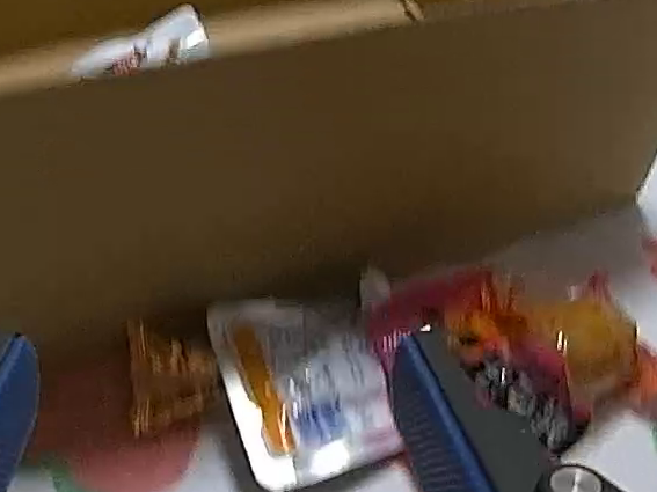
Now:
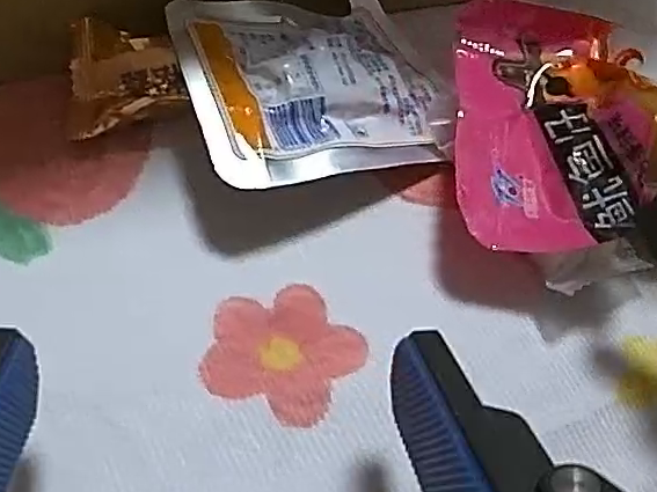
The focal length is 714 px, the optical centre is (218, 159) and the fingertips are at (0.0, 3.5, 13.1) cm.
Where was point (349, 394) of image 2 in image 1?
out of view
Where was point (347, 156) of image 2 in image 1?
[356, 446]
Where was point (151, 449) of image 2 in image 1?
out of view
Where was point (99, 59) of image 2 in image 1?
[153, 363]
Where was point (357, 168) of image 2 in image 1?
[365, 459]
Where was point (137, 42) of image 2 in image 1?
[185, 350]
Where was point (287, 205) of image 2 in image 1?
[310, 490]
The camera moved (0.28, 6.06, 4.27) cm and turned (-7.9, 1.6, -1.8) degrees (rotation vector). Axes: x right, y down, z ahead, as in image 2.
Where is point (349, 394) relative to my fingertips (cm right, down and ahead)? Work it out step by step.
In image 1: out of view, so can't triangulate
Depth ≈ 14.3 cm
Right of the camera ≈ 2.8 cm
Down from the camera ≈ 4.9 cm
From the fingertips = (right, down, depth) − fingertips = (2.8, 4.9, 14.3) − (0.0, 3.5, 13.1) = (2.8, 1.4, 1.2) cm
If I closed now, would that point be between the fingertips? maybe
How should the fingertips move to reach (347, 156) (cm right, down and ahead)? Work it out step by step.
In image 1: (356, 446)
Lens distortion: too large to triangulate
Depth ≈ 16.9 cm
Right of the camera = (x − centre x) × depth / focal length = (347 − 218) × 16.9 / 714 = 3.1 cm
Down from the camera = (y − centre y) × depth / focal length = (156 − 159) × 16.9 / 714 = -0.1 cm
From the fingertips = (right, down, depth) − fingertips = (3.1, -0.1, 16.9) − (0.0, 3.5, 13.1) = (3.1, -3.6, 3.8) cm
If I closed now, would that point be between the fingertips? no
